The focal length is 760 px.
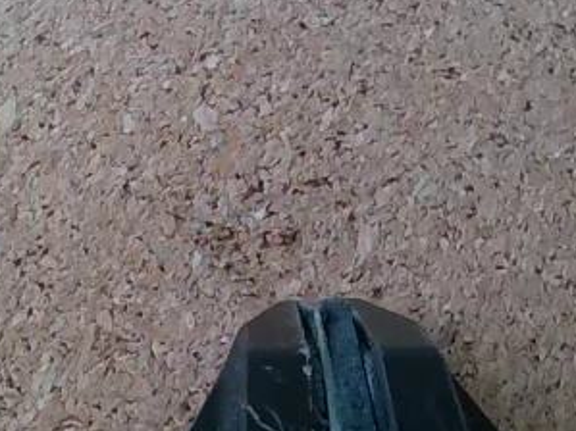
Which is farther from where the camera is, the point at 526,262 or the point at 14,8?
the point at 14,8

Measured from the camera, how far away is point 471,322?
0.106 meters

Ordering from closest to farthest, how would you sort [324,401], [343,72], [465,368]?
[324,401] → [465,368] → [343,72]

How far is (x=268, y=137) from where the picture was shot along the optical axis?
12.0cm

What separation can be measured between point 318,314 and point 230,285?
2.0cm

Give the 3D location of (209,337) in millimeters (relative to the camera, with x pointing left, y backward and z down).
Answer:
(11, -106, 17)

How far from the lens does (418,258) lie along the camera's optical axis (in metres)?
0.110

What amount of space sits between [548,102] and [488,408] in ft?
0.162

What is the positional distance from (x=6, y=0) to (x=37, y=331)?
0.063 metres

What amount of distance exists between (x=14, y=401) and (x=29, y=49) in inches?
2.39

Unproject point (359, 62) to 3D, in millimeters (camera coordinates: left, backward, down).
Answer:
(-11, -125, -25)

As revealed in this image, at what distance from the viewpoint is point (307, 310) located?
9.5 centimetres

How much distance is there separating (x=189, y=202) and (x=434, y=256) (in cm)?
3.7

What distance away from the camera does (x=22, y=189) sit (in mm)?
118

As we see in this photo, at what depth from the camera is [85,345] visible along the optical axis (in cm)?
10.6

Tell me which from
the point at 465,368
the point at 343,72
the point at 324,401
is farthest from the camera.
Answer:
the point at 343,72

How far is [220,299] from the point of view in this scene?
10.8 centimetres

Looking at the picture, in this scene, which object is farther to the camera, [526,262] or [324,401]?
[526,262]

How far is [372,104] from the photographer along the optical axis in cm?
12.2

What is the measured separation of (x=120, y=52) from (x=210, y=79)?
17mm

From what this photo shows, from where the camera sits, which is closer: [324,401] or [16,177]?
[324,401]

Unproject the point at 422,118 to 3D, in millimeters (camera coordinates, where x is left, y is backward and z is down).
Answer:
(-21, -120, -15)

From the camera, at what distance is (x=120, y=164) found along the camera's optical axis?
4.67 inches
